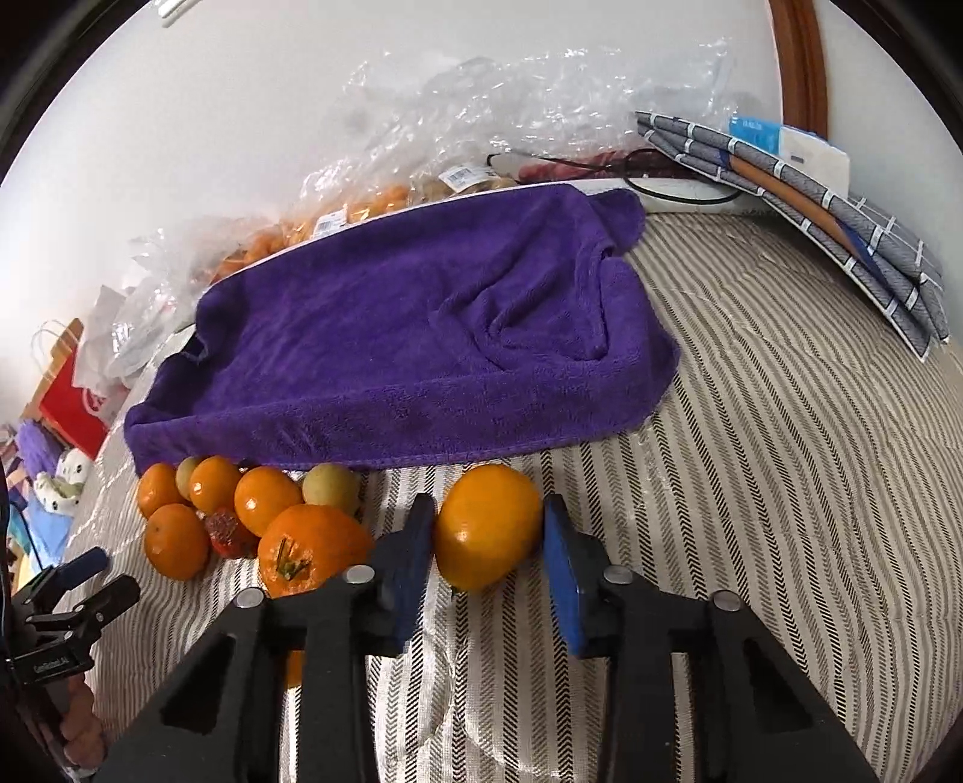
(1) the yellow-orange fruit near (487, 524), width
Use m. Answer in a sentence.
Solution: The yellow-orange fruit near (487, 524) is roughly 0.040 metres across.
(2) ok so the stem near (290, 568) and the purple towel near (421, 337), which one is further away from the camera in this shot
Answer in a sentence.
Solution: When the stem near (290, 568) and the purple towel near (421, 337) are compared by camera distance, the farther is the purple towel.
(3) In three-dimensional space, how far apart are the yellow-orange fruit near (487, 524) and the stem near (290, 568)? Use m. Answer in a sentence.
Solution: The distance of the yellow-orange fruit near (487, 524) from the stem near (290, 568) is about 0.063 metres.
